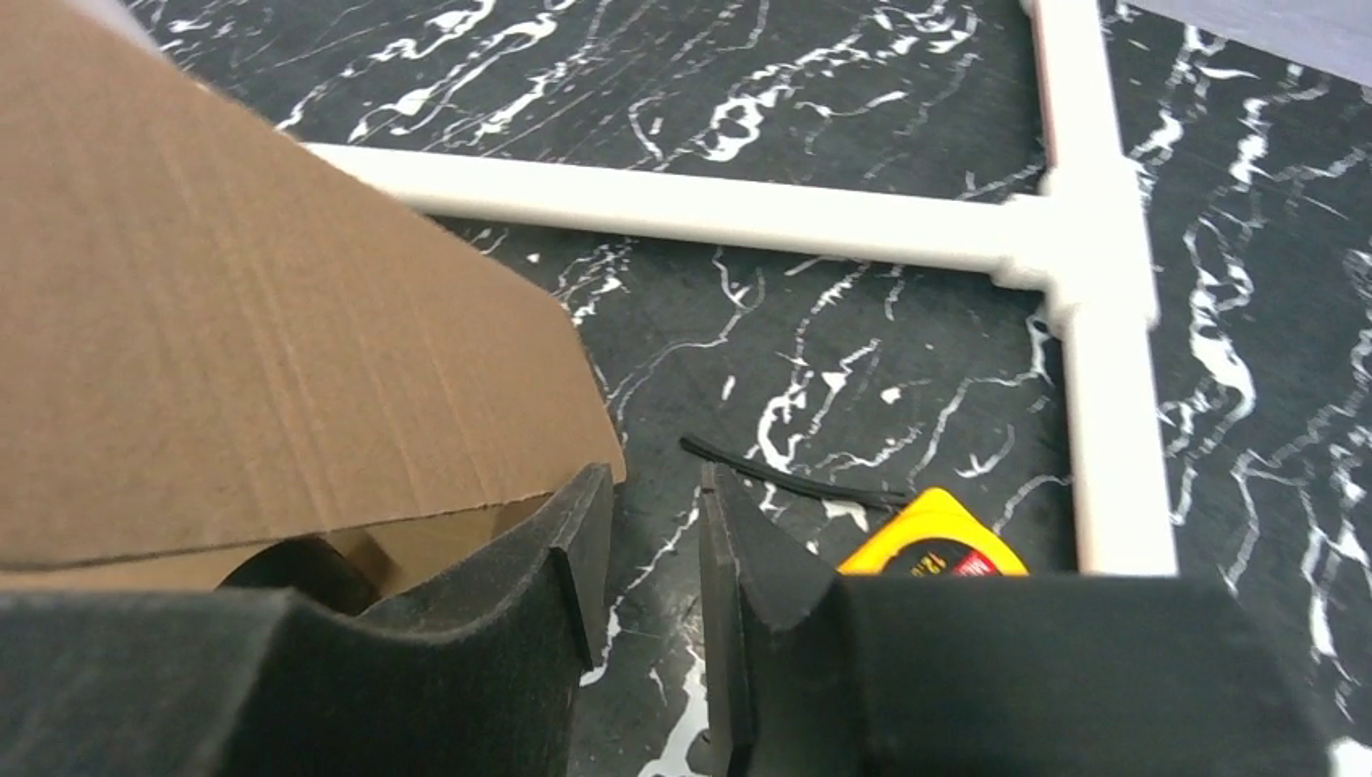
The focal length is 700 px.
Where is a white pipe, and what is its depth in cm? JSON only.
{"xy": [830, 222], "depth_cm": 26.5}
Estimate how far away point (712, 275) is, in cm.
28.6
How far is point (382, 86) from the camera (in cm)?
35.1
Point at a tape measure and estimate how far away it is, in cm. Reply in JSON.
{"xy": [935, 541], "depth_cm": 21.2}
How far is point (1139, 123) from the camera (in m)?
0.31
